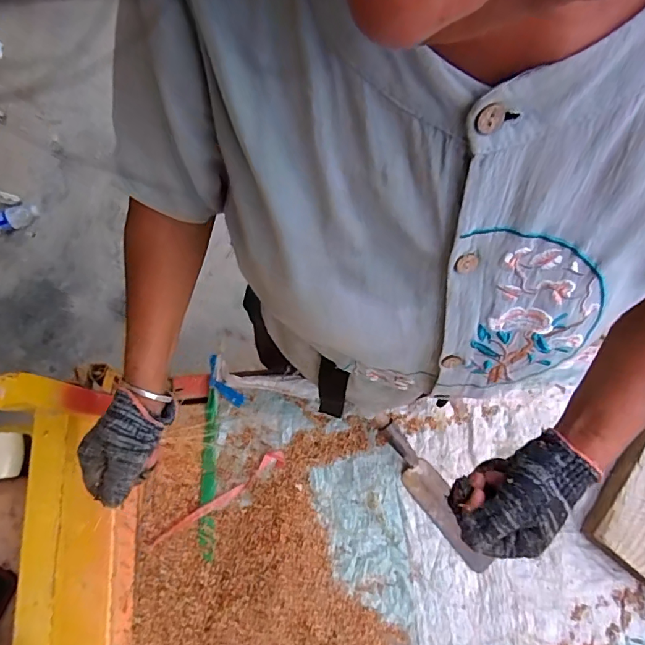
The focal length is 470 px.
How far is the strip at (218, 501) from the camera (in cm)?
74.7
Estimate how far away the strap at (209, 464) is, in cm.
76.0
